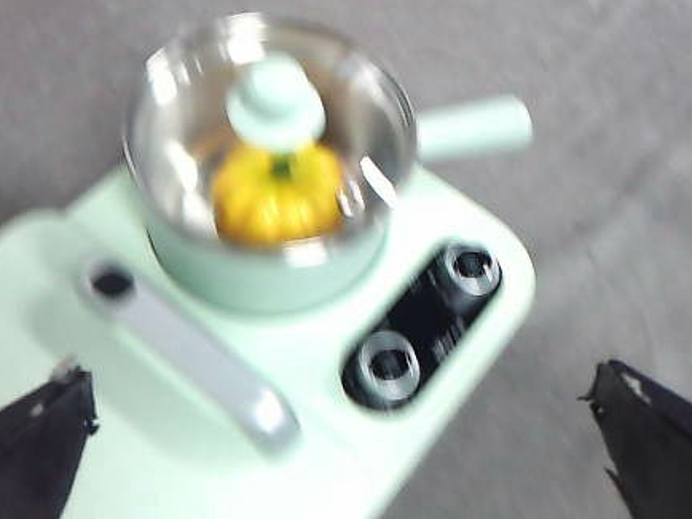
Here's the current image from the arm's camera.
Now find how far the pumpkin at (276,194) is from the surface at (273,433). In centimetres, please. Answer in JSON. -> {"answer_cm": 13.3}
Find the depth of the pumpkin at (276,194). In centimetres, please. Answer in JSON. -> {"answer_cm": 40.8}
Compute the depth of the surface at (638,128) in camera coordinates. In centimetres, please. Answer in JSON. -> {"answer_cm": 60.4}
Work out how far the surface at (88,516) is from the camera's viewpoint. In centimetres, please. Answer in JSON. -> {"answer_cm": 35.1}
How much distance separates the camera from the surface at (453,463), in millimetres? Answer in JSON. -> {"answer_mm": 469}
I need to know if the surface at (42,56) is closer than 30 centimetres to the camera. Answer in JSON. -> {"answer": false}
